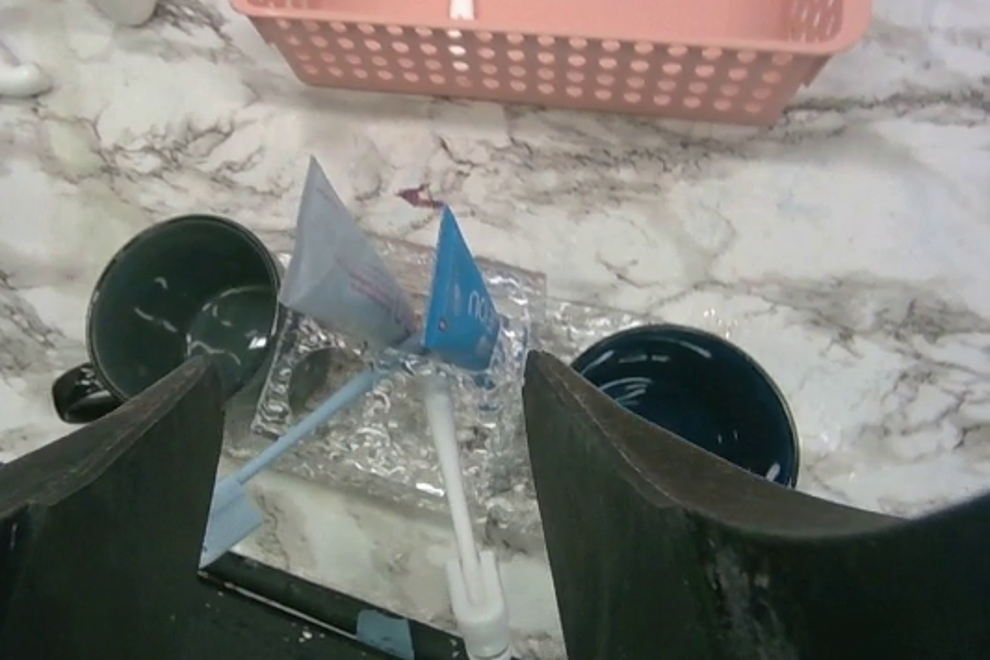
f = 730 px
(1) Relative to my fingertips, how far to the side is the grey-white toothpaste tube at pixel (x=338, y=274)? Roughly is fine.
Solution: Left: 16 millimetres
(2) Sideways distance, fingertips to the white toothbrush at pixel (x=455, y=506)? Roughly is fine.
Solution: Right: 25 millimetres
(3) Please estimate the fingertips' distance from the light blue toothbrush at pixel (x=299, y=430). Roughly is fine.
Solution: ~150 millimetres
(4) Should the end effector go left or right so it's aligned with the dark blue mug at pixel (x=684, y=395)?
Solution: Right
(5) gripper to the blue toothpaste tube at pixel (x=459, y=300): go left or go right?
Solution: Right
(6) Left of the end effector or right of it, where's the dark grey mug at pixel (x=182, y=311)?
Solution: Left
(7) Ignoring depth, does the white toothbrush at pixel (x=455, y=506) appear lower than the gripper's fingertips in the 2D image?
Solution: Yes
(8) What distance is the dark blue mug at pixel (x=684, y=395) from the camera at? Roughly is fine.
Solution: ~328 millimetres
